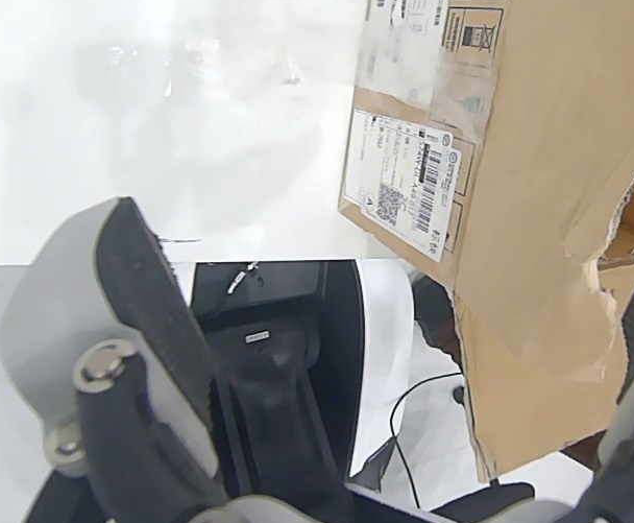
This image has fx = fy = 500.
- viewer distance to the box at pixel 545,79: 21 cm
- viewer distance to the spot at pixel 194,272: 76 cm
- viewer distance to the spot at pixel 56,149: 33 cm
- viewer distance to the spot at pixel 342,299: 92 cm
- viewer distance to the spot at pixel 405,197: 36 cm
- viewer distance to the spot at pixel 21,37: 30 cm
